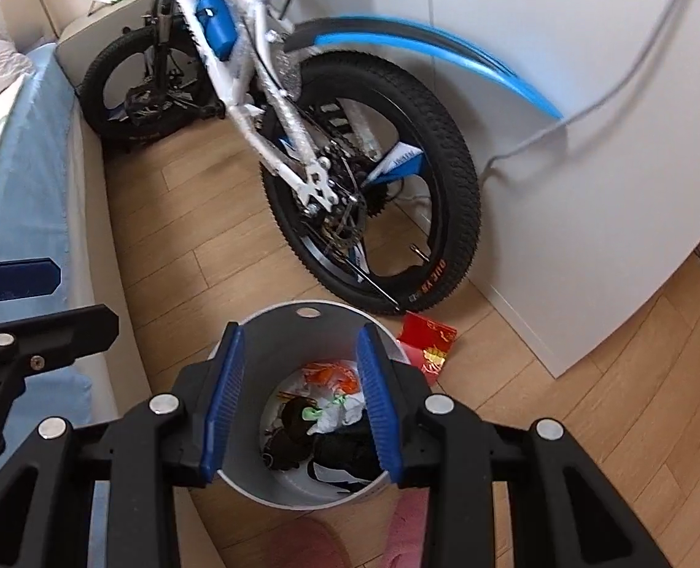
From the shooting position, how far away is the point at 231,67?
0.592 metres

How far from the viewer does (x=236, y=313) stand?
0.730 metres

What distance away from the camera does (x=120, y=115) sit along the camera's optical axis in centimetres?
89.1

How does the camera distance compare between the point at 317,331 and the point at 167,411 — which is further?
the point at 317,331

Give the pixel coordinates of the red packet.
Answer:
(430, 342)

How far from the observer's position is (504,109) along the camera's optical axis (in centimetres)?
38.3

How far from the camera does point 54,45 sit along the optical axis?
699mm

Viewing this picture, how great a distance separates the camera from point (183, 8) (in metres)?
0.591

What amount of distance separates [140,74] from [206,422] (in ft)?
3.812

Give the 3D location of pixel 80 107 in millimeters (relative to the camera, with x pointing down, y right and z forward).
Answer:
(-491, -759, 784)

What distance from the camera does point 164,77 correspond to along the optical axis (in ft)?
2.695

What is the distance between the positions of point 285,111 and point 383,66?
15.5 centimetres

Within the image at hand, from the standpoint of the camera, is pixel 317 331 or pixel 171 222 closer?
pixel 317 331

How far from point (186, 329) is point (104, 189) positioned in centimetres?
42.8

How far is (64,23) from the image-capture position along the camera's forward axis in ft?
2.620

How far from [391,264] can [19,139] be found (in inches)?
28.21

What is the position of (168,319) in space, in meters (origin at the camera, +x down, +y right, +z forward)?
(0.084, -0.381, 0.736)

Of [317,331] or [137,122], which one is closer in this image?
[317,331]
